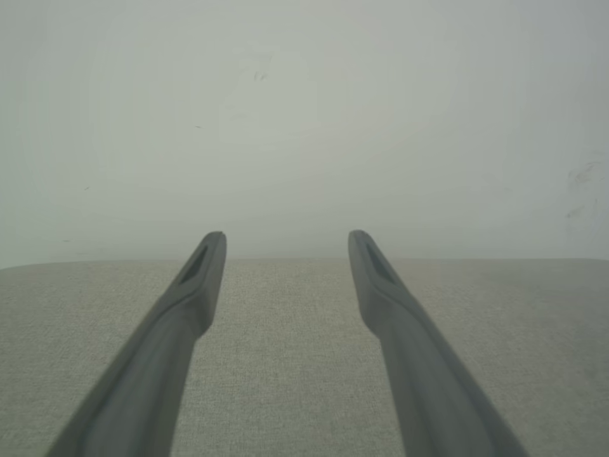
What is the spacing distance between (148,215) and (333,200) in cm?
36.6

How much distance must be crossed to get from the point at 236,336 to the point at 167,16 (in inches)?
19.12

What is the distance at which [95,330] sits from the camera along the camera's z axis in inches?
11.60

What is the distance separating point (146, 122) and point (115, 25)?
0.149 meters

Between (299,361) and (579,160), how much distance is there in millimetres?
776

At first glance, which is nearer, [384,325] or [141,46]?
[384,325]

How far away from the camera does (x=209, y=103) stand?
52.3 centimetres

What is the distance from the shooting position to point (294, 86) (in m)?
0.529

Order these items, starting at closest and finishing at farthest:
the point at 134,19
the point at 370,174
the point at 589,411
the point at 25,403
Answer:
1. the point at 25,403
2. the point at 589,411
3. the point at 134,19
4. the point at 370,174

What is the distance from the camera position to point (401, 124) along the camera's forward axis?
0.583 m

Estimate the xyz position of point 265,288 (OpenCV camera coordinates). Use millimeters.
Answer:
(-48, 73, 380)

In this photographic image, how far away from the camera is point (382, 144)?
0.594m

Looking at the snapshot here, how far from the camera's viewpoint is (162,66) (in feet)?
1.603

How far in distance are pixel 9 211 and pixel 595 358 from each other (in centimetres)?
90.3

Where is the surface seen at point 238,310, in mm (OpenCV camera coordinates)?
(-71, 88, 336)

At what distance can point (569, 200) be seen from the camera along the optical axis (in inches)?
28.05

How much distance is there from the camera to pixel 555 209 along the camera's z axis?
71.8 cm

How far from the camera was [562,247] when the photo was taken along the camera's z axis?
771 millimetres

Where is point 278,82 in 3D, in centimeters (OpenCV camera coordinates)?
(-4.6, -25.3, 52.3)

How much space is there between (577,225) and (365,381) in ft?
2.618

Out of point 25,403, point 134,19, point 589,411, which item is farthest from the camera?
point 134,19

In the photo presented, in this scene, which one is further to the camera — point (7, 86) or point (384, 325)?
point (7, 86)

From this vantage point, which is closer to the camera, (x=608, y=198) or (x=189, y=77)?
(x=189, y=77)
